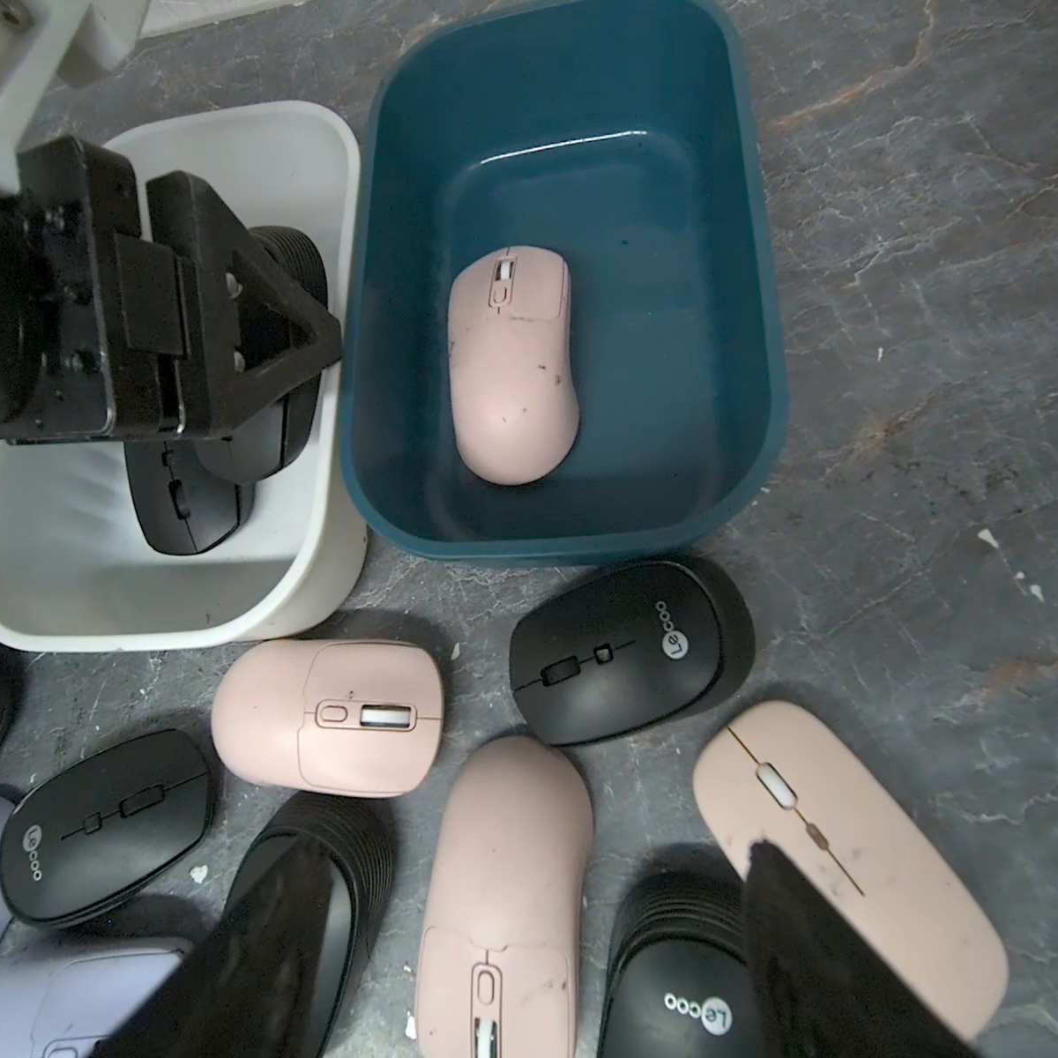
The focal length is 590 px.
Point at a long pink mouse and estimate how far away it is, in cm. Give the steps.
Location: (506, 825)
Endpoints: (428, 892), (580, 905)
Span in the image = √((580 − 428)² + (905 − 892)²) = 153 px
Real span ≈ 5.5 cm
Distance = focal length × real span ÷ span in the image = 590 × 5.5 ÷ 153 = 21.2 cm
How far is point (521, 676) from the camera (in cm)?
24.3
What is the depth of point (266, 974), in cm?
7.3
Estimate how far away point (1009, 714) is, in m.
0.220
